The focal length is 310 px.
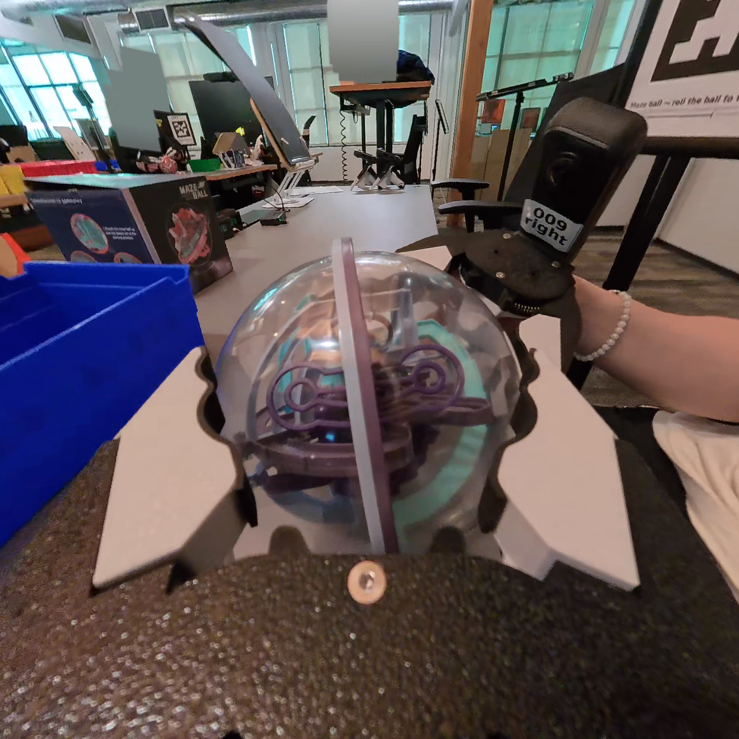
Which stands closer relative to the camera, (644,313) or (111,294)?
(644,313)

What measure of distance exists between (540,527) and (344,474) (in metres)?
0.06

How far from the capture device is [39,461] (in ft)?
0.70

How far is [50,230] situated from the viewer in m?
0.46

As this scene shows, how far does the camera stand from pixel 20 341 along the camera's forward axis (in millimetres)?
351

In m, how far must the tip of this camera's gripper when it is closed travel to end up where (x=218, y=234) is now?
0.55

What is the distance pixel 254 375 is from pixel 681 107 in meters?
0.71

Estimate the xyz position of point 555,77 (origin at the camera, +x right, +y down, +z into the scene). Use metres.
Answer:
(0.800, -1.255, 1.333)

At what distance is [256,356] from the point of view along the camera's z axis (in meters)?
0.12

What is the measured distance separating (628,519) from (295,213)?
1.26 meters

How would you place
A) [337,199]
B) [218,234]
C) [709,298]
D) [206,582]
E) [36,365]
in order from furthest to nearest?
[709,298] → [337,199] → [218,234] → [36,365] → [206,582]

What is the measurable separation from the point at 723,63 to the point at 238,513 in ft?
2.39

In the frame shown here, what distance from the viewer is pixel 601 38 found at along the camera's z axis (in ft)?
11.30

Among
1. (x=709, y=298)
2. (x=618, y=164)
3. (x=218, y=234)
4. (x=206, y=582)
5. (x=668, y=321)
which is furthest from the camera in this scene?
(x=709, y=298)

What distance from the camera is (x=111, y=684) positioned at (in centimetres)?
4.0

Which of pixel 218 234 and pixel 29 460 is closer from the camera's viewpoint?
pixel 29 460

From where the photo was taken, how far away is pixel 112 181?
0.44 m

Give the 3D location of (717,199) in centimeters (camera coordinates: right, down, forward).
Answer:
(282.5, -137.6, 251.6)

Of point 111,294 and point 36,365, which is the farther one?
point 111,294

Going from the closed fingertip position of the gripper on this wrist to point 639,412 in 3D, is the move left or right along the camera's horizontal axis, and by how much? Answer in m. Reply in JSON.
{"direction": "right", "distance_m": 0.313}

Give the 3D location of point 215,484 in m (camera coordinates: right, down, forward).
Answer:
(-0.034, 0.026, 0.069)

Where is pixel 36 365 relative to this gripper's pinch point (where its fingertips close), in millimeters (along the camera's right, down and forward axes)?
(-217, 12, 50)

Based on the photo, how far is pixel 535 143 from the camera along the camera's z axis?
116.9cm

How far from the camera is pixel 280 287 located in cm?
13.8

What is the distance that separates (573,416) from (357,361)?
64 mm

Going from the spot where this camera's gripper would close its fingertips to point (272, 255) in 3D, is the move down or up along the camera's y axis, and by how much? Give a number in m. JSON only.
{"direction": "up", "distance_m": 0.246}

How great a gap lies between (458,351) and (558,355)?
0.325 ft
